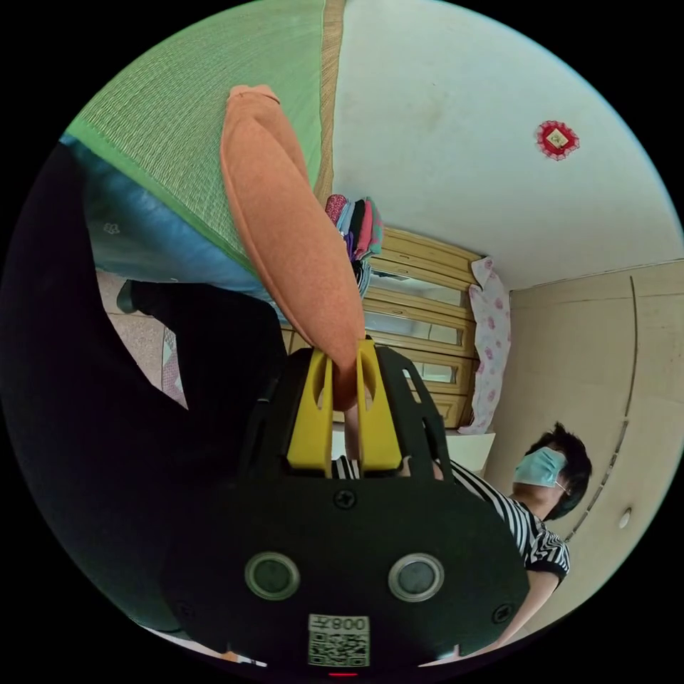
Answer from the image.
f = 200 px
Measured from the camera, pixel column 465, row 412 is 1.7 meters away.
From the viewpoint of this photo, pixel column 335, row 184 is 1.1 meters away.
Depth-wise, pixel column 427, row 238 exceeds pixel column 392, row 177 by 0.6 meters.
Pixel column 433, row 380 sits 1.7 meters from the camera.
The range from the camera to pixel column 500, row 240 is 1.3 meters.
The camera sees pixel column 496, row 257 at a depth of 1.6 meters.
